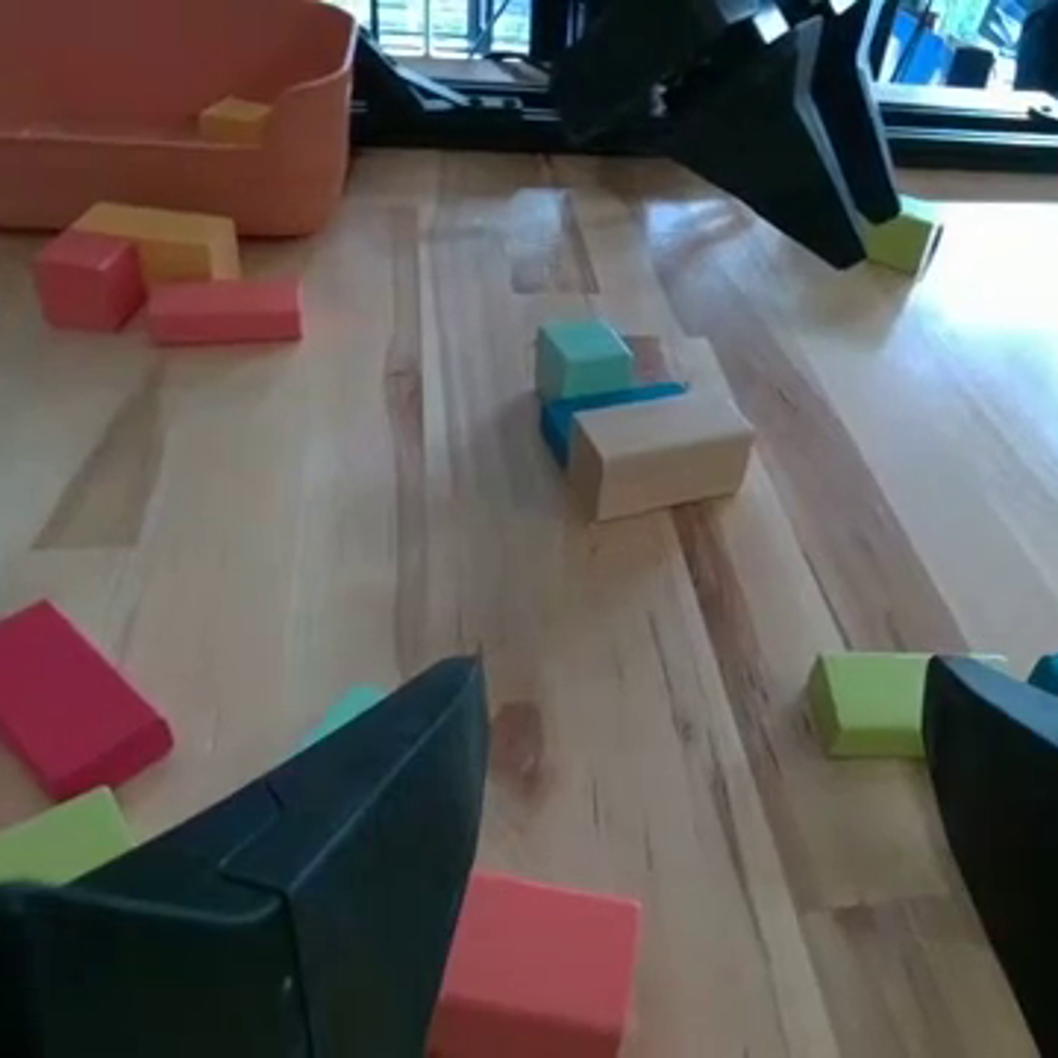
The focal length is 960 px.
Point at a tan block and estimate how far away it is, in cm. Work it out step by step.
Location: (662, 451)
Opposite edges: (572, 470), (751, 436)
Span in the image = sqrt((751 - 572)**2 + (470 - 436)**2) = 182 px
True span ~ 6.6 cm
Distance from the camera = focal length * true span / span in the image = 960 * 6.6 / 182 = 34.8 cm
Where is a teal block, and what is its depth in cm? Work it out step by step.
Location: (586, 357)
Opposite edges: (539, 360), (633, 360)
Span in the image = 633 - 539 = 94 px
True span ~ 3.7 cm
Distance from the camera = focal length * true span / span in the image = 960 * 3.7 / 94 = 37.8 cm
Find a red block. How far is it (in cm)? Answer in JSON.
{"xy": [57, 703], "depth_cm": 24.6}
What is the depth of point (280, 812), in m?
0.07
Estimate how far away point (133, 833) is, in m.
0.22
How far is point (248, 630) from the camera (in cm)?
28.9
